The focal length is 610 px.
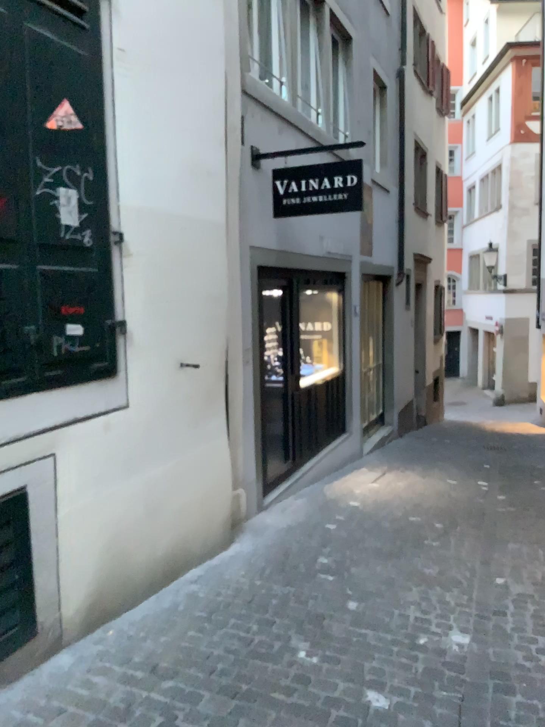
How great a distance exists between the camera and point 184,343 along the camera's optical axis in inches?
138

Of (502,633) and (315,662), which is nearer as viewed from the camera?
(315,662)

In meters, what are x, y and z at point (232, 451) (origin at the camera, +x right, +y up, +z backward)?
(-0.30, -0.74, -4.74)

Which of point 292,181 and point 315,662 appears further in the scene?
point 292,181

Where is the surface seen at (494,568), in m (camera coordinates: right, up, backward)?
(1.47, -1.40, -4.03)

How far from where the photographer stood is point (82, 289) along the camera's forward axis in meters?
2.70

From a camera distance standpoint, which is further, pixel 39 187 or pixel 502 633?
pixel 502 633

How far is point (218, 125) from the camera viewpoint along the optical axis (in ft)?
12.5

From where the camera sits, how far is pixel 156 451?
329 centimetres

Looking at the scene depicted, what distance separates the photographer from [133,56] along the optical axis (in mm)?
2982

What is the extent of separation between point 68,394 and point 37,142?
104 cm

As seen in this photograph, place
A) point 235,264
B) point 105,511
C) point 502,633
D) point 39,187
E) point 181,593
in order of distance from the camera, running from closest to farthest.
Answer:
point 39,187 < point 105,511 < point 502,633 < point 181,593 < point 235,264

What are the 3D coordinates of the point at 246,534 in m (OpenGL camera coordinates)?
(-0.18, -1.30, -4.48)

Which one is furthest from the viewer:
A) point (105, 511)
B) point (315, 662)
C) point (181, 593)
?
point (181, 593)

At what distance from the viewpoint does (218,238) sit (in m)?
3.89

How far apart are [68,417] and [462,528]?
11.3 ft

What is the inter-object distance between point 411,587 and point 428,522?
1408 millimetres

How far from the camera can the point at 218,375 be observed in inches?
161

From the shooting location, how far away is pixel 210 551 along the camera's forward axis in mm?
4039

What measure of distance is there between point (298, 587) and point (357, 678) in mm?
935

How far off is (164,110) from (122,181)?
1.81 feet

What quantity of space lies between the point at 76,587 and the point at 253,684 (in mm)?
883

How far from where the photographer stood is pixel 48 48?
2459mm
